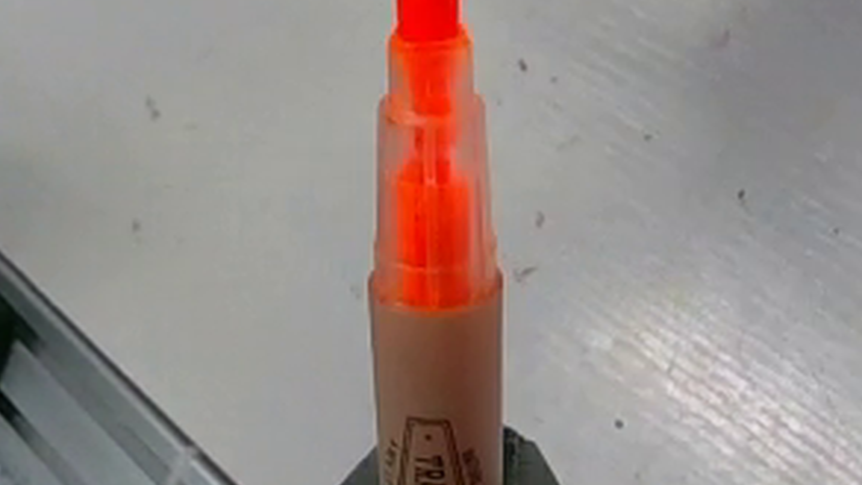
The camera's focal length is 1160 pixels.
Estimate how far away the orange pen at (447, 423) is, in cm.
9.4
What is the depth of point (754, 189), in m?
0.270
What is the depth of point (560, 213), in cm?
30.1
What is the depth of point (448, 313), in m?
0.090
